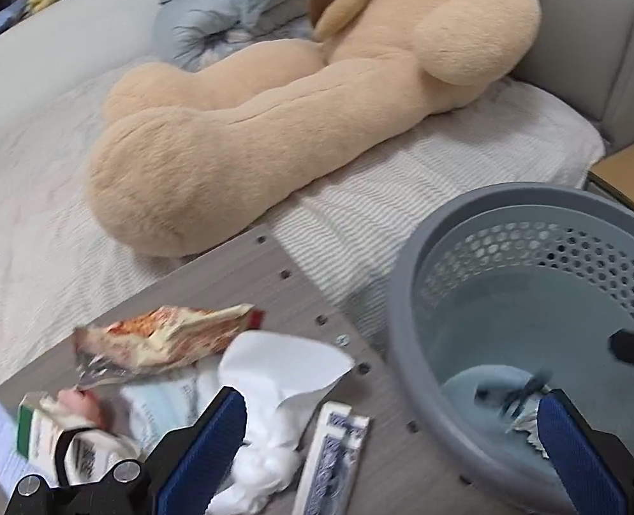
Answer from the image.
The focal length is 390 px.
How far away does the blue card box at pixel <323, 496> sit from the point where this was shot?
=> 16.9 cm.
Would you say the white tissue at pixel <272, 420> lies more than 11 cm from where the camera is? Return a boolean.
=> True
Of the spot at pixel <112, 364> and the large teddy bear at pixel <329, 82>, which sits deeper in the scene?
=> The large teddy bear at pixel <329, 82>.
The snack wrapper at pixel <163, 343> closer than the spot at pixel <277, 189>? Return a boolean.
=> True
Estimate the camera's range to the spot at pixel <259, 362>.
=> 21.5 cm.
How far does the camera sit from the spot at pixel <633, 297>?
=> 27.4 cm.
Quick check: how far is the spot at pixel <112, 364> from the snack wrapper at pixel <163, 343>?
=> 3.6 cm.
I need to know if the spot at pixel <418, 432> is closer than 45 cm to the camera. Return a boolean.
=> True
